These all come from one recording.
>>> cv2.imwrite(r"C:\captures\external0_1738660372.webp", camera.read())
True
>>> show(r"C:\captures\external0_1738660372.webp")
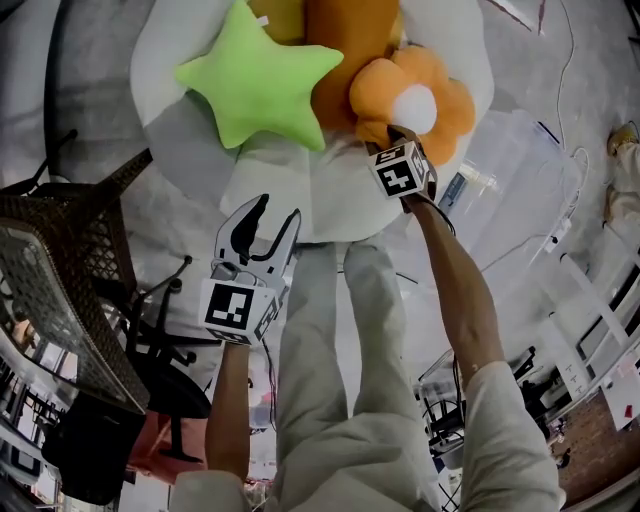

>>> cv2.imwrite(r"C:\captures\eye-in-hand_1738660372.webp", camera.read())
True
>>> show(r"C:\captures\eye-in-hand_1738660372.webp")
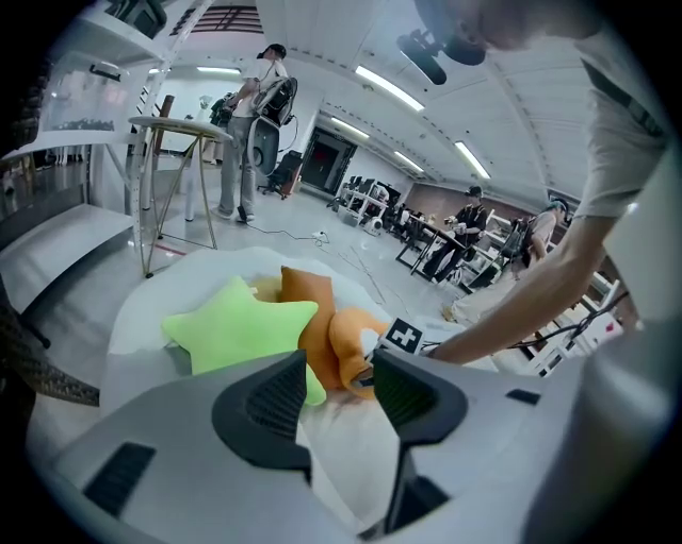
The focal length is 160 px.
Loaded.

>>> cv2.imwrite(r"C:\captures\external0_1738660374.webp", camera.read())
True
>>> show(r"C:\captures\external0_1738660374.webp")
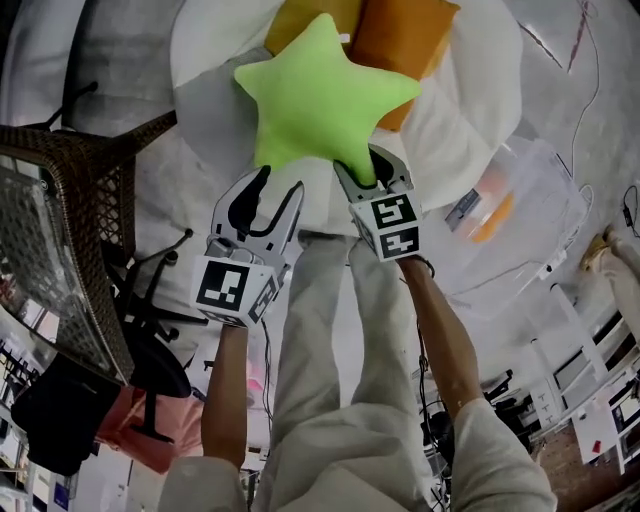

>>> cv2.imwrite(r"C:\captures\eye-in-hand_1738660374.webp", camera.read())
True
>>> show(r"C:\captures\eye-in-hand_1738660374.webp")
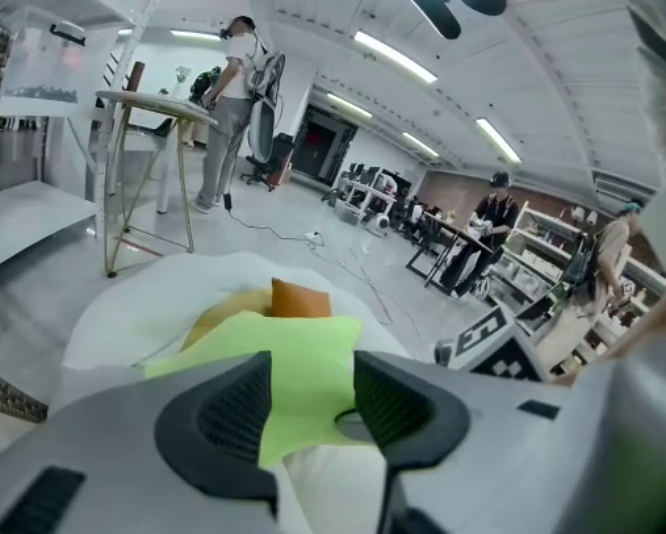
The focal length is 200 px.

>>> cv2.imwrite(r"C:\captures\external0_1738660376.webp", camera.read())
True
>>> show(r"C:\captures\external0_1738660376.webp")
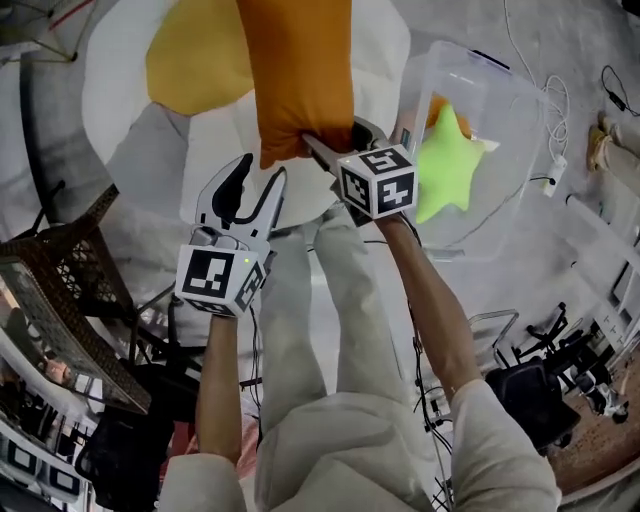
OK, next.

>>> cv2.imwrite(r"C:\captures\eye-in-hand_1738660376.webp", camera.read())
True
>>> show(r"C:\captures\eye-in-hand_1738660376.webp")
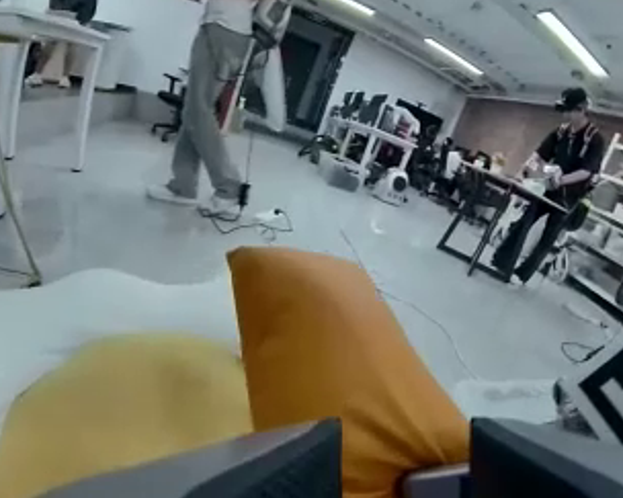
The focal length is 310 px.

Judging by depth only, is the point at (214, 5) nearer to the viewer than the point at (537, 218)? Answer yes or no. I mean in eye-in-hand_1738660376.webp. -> Yes.
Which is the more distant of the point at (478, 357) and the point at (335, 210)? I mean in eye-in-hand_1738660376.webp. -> point at (335, 210)
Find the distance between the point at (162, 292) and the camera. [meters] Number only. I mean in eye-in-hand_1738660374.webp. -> 0.38
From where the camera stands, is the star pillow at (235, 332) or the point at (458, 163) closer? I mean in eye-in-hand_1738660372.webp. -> star pillow at (235, 332)
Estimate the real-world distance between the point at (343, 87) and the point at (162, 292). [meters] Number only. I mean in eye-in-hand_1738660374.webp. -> 5.69
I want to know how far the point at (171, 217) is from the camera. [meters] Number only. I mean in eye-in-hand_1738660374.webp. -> 1.09
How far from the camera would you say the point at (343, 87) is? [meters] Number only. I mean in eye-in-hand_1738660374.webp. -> 3.83
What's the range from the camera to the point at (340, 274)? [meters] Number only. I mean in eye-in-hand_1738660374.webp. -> 1.54
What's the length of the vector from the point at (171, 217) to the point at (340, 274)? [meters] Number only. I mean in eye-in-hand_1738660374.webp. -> 1.32
